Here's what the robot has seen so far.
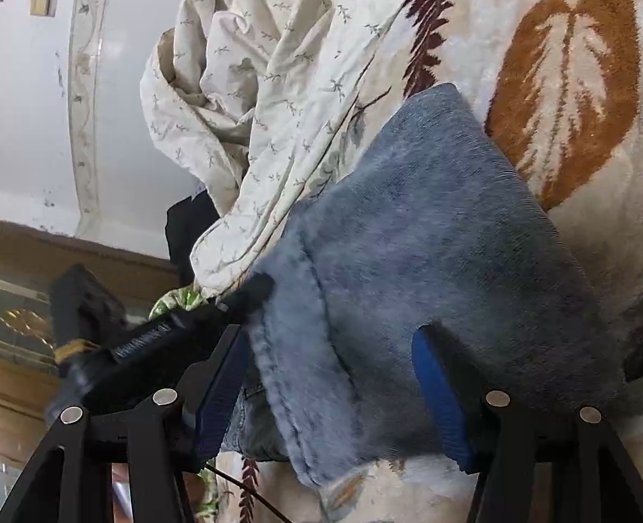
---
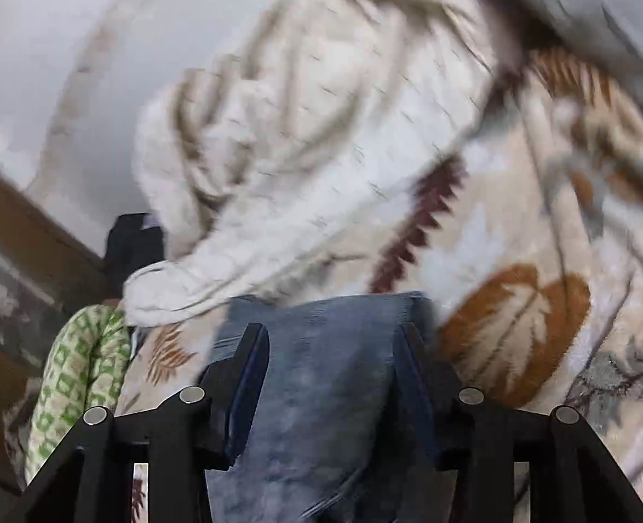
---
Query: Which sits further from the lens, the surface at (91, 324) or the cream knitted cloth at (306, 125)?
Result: The surface at (91, 324)
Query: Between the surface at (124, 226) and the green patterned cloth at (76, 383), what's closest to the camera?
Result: The green patterned cloth at (76, 383)
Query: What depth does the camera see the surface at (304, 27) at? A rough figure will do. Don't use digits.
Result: Thirty-nine centimetres
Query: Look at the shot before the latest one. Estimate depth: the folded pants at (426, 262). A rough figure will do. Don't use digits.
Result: Fourteen centimetres
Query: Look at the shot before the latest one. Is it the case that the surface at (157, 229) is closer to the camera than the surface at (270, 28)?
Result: No
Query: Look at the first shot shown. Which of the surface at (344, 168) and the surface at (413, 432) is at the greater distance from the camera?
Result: The surface at (344, 168)
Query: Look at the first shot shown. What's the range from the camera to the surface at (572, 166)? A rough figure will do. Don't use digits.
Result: Twelve centimetres
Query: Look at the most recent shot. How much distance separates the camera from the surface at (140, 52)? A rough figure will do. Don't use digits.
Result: Sixty-four centimetres
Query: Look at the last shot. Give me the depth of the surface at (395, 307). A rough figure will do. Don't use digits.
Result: Twenty-one centimetres
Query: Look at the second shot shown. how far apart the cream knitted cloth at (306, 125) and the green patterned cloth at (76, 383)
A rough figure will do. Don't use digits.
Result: Sixty-three centimetres
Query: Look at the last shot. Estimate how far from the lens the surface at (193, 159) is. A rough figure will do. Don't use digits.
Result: Fifty-one centimetres
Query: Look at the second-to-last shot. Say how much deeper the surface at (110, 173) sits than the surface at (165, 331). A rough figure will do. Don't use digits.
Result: Eighty-four centimetres
